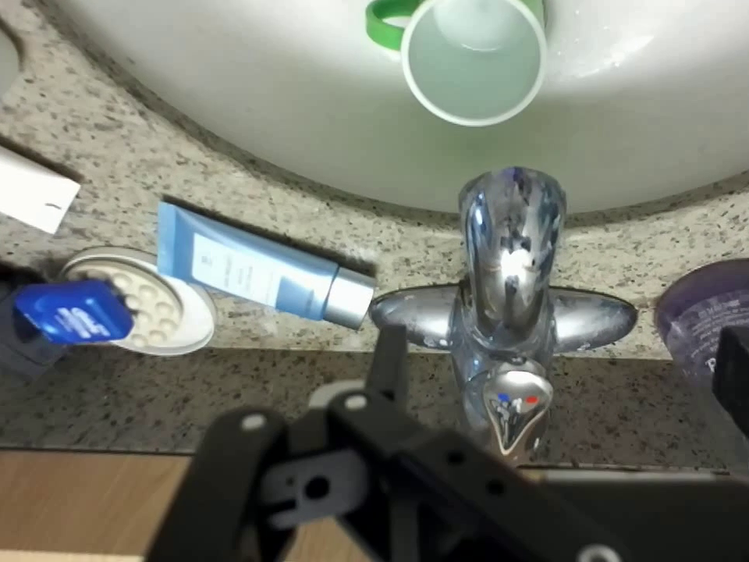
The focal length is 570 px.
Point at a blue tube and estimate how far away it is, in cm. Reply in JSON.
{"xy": [210, 254], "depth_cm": 30.8}
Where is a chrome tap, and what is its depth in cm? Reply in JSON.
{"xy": [505, 321], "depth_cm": 24.0}
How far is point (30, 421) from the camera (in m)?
0.350
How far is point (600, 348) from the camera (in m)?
0.370
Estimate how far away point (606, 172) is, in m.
0.329
